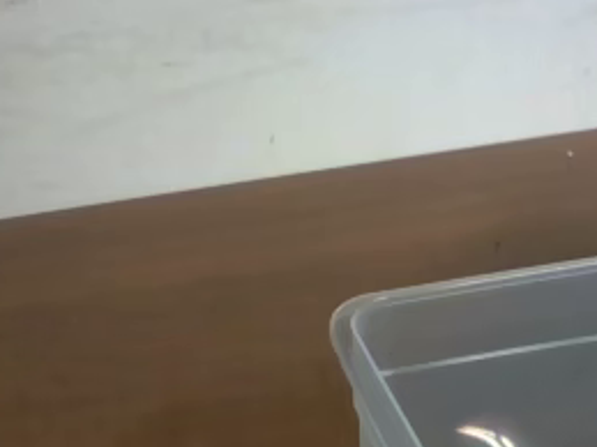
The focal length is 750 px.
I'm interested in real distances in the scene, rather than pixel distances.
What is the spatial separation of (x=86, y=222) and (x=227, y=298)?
0.17m

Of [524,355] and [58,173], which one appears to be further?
[58,173]

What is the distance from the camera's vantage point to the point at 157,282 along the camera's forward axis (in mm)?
488

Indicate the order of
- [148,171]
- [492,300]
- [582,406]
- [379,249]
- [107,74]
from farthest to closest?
[148,171] > [107,74] > [379,249] > [582,406] > [492,300]

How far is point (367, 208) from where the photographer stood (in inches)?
22.75

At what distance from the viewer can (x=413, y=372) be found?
28.7 centimetres

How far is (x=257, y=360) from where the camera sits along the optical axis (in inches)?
16.08

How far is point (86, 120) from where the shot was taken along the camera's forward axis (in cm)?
57.8

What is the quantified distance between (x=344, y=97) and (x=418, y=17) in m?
0.08

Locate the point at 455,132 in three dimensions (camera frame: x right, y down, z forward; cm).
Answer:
(12.6, -7.4, 66.8)

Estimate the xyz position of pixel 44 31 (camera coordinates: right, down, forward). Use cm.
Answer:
(-18.8, -14.3, 54.4)

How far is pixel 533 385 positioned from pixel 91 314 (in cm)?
26.4

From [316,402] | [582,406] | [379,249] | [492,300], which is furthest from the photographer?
[379,249]

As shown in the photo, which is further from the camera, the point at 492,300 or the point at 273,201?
the point at 273,201

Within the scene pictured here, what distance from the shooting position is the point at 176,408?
37.2 centimetres

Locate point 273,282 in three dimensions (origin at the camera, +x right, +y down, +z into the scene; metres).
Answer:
(-0.018, 0.038, 0.483)

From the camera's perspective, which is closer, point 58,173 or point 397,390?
point 397,390

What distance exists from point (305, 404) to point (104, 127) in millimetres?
310

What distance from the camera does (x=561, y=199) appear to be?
22.82 inches

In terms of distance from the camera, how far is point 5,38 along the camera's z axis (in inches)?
21.17

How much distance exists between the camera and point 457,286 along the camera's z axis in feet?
0.92

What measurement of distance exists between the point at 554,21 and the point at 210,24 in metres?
0.27

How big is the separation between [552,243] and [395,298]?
10.83 inches
